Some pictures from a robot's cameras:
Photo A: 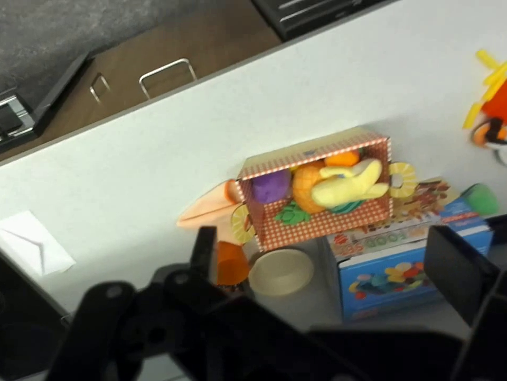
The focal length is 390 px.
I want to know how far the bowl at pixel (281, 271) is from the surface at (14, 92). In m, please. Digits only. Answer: 0.799
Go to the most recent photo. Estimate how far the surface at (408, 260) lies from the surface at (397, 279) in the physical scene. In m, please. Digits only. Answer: 0.051
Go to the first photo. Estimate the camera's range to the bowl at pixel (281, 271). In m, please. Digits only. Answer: 0.956
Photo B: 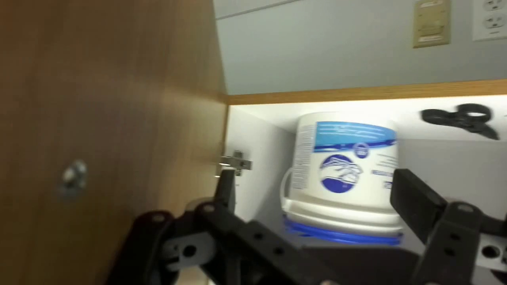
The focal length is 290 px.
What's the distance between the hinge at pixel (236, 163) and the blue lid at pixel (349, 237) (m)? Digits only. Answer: 0.209
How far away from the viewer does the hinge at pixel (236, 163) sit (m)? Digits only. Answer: 0.493
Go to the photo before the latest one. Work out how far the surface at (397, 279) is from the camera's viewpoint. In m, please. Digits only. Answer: 0.761
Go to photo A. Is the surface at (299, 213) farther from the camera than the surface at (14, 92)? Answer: no
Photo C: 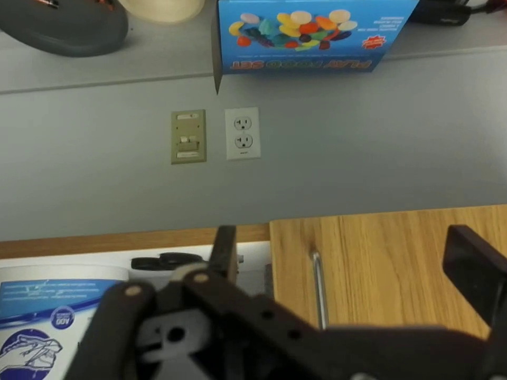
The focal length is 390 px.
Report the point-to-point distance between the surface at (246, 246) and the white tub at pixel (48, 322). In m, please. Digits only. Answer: 0.233
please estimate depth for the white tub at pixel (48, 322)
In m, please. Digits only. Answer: 0.419
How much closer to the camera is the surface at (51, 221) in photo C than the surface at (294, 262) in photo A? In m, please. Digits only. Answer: 0.188
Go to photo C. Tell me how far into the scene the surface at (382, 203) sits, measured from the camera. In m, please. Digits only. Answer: 0.724
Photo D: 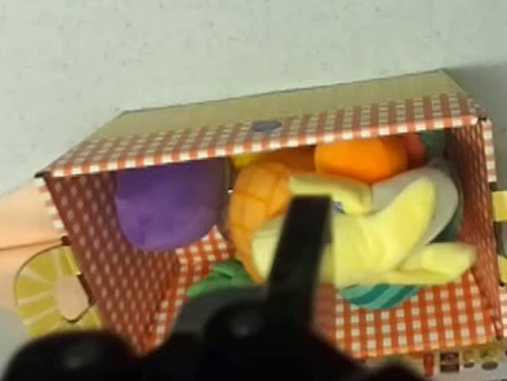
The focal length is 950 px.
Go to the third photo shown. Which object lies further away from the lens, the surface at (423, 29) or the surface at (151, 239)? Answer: surface at (423, 29)
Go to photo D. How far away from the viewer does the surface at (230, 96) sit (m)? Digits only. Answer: 0.658
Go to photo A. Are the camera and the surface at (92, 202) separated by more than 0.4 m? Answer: yes
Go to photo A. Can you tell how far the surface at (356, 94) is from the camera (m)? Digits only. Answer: 0.713
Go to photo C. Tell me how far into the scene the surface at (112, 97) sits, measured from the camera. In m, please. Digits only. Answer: 0.828
